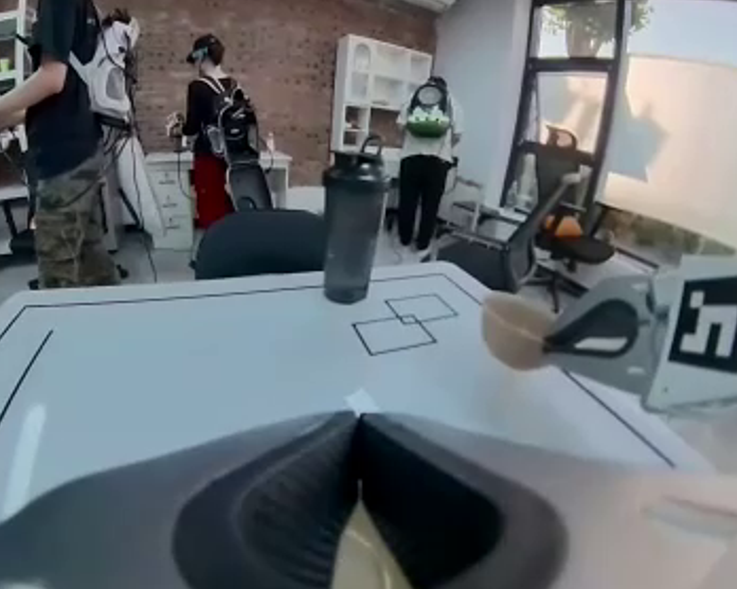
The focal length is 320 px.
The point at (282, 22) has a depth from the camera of two hundred twenty-one centimetres.
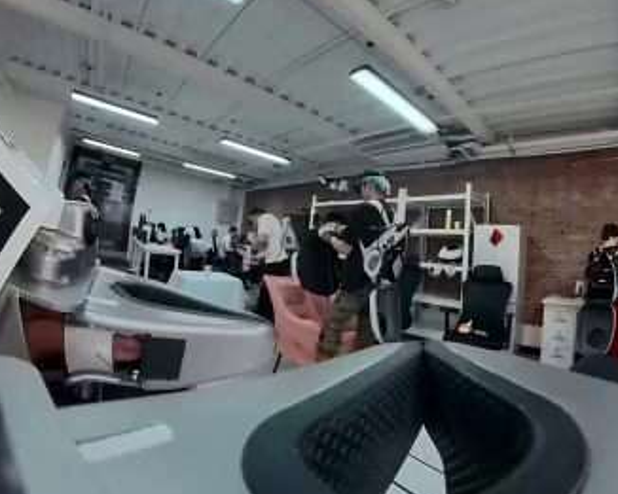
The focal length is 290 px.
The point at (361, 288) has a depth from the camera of one hundred ninety-five centimetres.
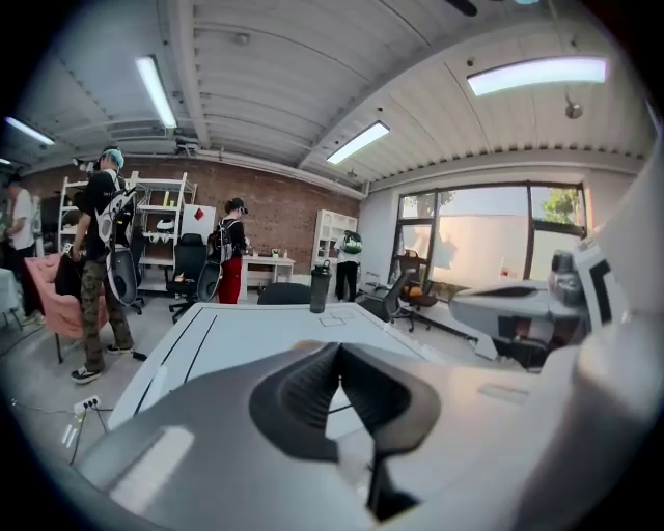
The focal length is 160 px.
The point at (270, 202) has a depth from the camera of two hundred ninety-seven centimetres.
